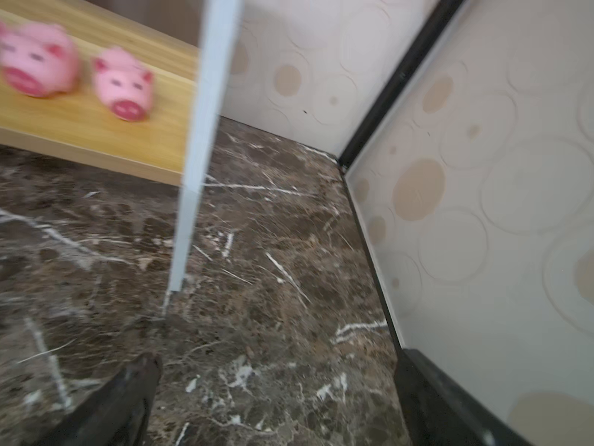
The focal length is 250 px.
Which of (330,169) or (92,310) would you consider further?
(330,169)

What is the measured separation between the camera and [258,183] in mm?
427

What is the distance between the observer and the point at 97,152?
0.132m

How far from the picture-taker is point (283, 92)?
532 millimetres

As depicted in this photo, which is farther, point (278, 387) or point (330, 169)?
point (330, 169)

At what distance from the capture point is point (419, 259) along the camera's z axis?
0.422 meters

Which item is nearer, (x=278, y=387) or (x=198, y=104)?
(x=198, y=104)

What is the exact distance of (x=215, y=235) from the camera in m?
0.326

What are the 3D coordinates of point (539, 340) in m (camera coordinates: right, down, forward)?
(0.249, 0.113, 0.277)

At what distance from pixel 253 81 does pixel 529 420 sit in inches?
24.14

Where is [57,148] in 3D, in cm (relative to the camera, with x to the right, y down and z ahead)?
(-13.2, -3.8, 12.7)

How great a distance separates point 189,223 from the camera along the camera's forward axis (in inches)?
7.05

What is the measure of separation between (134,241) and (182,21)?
38.8cm

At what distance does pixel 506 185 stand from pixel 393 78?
1.005 ft

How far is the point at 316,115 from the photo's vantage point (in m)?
0.577

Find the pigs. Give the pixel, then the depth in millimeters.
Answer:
(40,64), 126 millimeters

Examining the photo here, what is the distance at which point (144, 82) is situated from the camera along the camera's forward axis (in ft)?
0.489

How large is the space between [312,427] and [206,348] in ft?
0.410
